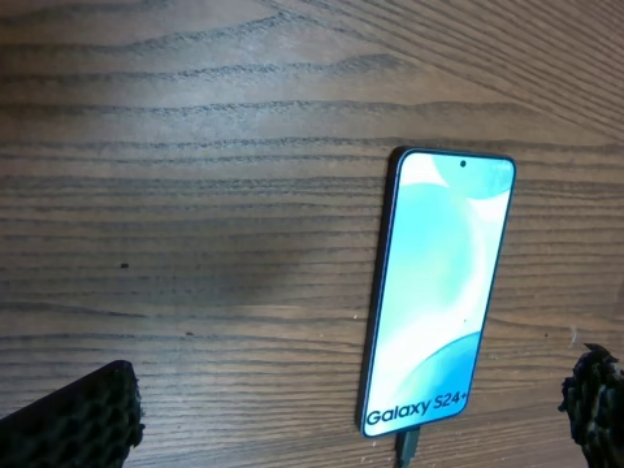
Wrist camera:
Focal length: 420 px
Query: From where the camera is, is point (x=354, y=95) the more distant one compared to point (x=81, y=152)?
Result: yes
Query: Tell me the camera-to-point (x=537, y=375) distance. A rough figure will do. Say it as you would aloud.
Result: twenty-nine centimetres
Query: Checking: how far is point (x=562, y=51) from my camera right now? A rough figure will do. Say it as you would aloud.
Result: twenty-two centimetres
